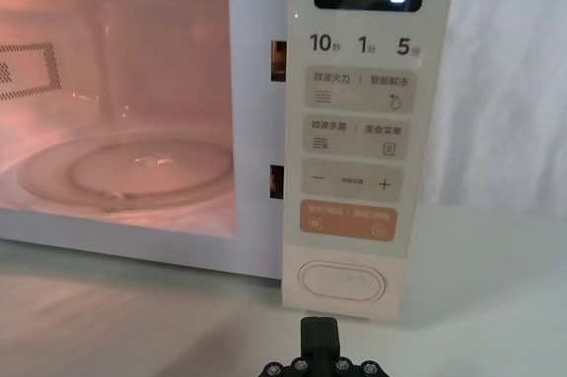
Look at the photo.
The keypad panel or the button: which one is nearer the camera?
The keypad panel.
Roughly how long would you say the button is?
Somewhere around 5.8 cm.
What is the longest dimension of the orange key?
Looks like 5.9 cm.
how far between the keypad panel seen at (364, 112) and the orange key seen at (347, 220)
Roughly 6.7 cm.
